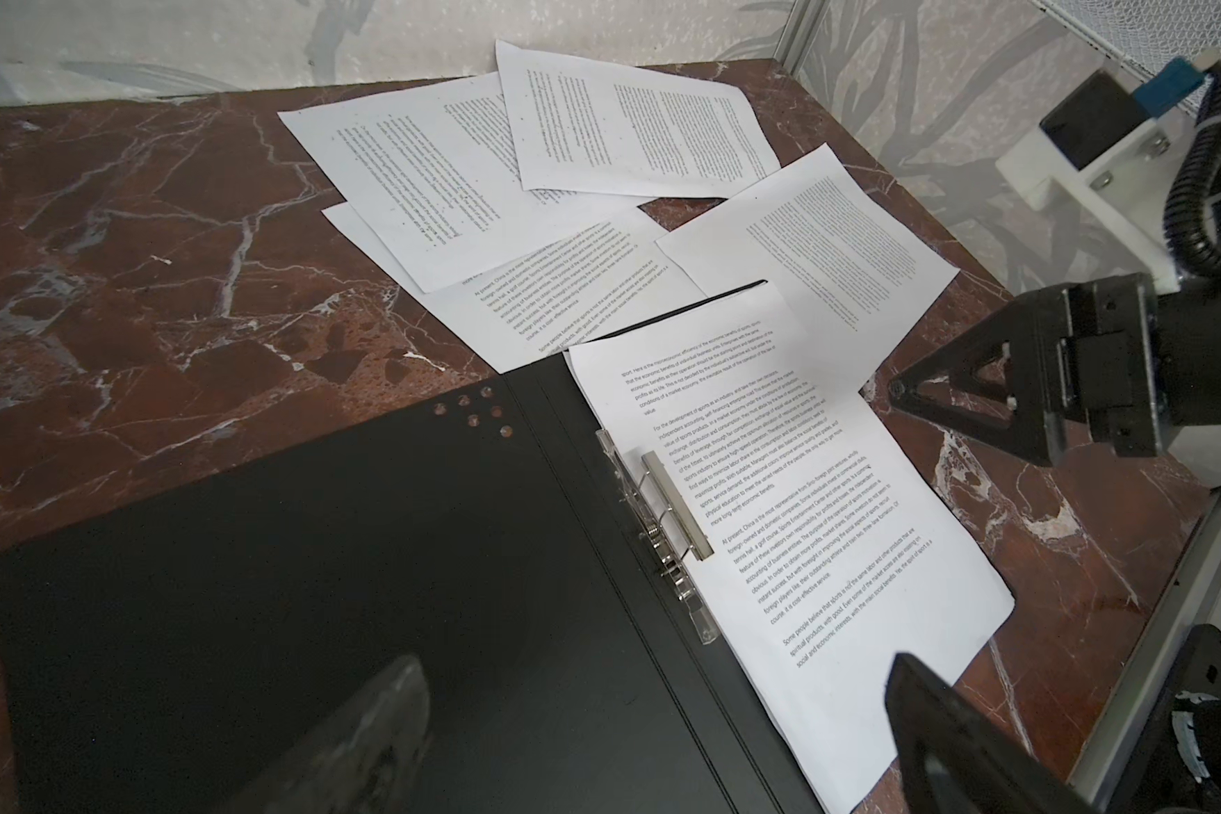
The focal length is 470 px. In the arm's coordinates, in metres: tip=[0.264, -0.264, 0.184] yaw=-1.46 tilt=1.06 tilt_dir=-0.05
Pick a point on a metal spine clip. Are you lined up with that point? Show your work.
Metal spine clip: at (673, 534)
Where the gripper would land, going straight down: (560, 718)
Offset right in the picture ≈ 0.061 m
Offset up in the picture ≈ 0.092 m
Picture right, in the arm's axes = (cos(yaw), sin(yaw)) = (cos(-1.46), sin(-1.46)) = (0.111, -0.994)
Picture up, in the arm's axes = (-sin(yaw), cos(yaw)) = (0.994, 0.111)
Move = offset right × picture right + offset up × picture up = 0.061 × (0.111, -0.994) + 0.092 × (0.994, 0.111) = (0.098, -0.050) m
Target = tip + move = (0.264, -0.264) + (0.098, -0.050) = (0.362, -0.314) m
Length of the move = √(0.098² + (-0.050)²) = 0.110 m
Lined up (within 0.02 m)? 0.110 ≥ 0.02, so no
